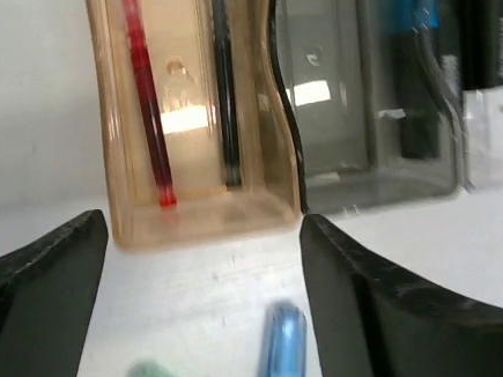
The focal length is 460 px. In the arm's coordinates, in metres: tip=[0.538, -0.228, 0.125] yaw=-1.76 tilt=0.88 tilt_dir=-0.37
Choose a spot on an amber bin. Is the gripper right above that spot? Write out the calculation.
Amber bin: pixel (191, 220)
Going straight down, the gripper lands at: (169, 199)
Error right in the picture ≈ 0.006 m
Error up in the picture ≈ -0.007 m
Picture right, in the arm's axes = (cos(yaw), sin(yaw)) = (cos(-1.76), sin(-1.76)) = (-0.188, -0.982)
Picture up, in the arm's axes = (-sin(yaw), cos(yaw)) = (0.982, -0.188)
Move = error right × picture right + error up × picture up = 0.006 × (-0.188, -0.982) + (-0.007) × (0.982, -0.188) = (-0.008, -0.005) m
Target = tip + move = (0.538, -0.228) + (-0.008, -0.005) = (0.530, -0.233) m
Distance to move = √((-0.008)² + (-0.005)²) = 0.009 m
Lined up (within 0.02 m)? 0.009 < 0.02, so yes
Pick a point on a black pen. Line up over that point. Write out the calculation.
Black pen: pixel (224, 88)
Going straight down, the gripper lands at: (169, 199)
Error right in the picture ≈ 0.028 m
Error up in the picture ≈ 0.059 m
Picture right, in the arm's axes = (cos(yaw), sin(yaw)) = (cos(-1.76), sin(-1.76)) = (-0.188, -0.982)
Picture up, in the arm's axes = (-sin(yaw), cos(yaw)) = (0.982, -0.188)
Move = error right × picture right + error up × picture up = 0.028 × (-0.188, -0.982) + 0.059 × (0.982, -0.188) = (0.053, -0.039) m
Target = tip + move = (0.538, -0.228) + (0.053, -0.039) = (0.591, -0.267) m
Distance to move = √(0.053² + (-0.039)²) = 0.066 m
Lined up already (within 0.02 m)? 0.066 ≥ 0.02, so no
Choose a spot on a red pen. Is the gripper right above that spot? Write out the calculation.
Red pen: pixel (146, 98)
Going straight down, the gripper lands at: (169, 199)
Error right in the picture ≈ -0.013 m
Error up in the picture ≈ 0.052 m
Picture right, in the arm's axes = (cos(yaw), sin(yaw)) = (cos(-1.76), sin(-1.76)) = (-0.188, -0.982)
Picture up, in the arm's axes = (-sin(yaw), cos(yaw)) = (0.982, -0.188)
Move = error right × picture right + error up × picture up = -0.013 × (-0.188, -0.982) + 0.052 × (0.982, -0.188) = (0.054, 0.003) m
Target = tip + move = (0.538, -0.228) + (0.054, 0.003) = (0.592, -0.225) m
Distance to move = √(0.054² + 0.003²) = 0.054 m
Lined up (within 0.02 m)? 0.054 ≥ 0.02, so no
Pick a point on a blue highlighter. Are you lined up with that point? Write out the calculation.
Blue highlighter: pixel (281, 370)
Going straight down, the gripper lands at: (169, 199)
Error right in the picture ≈ 0.065 m
Error up in the picture ≈ -0.101 m
Picture right, in the arm's axes = (cos(yaw), sin(yaw)) = (cos(-1.76), sin(-1.76)) = (-0.188, -0.982)
Picture up, in the arm's axes = (-sin(yaw), cos(yaw)) = (0.982, -0.188)
Move = error right × picture right + error up × picture up = 0.065 × (-0.188, -0.982) + (-0.101) × (0.982, -0.188) = (-0.111, -0.045) m
Target = tip + move = (0.538, -0.228) + (-0.111, -0.045) = (0.427, -0.273) m
Distance to move = √((-0.111)² + (-0.045)²) = 0.120 m
Lined up (within 0.02 m)? 0.120 ≥ 0.02, so no
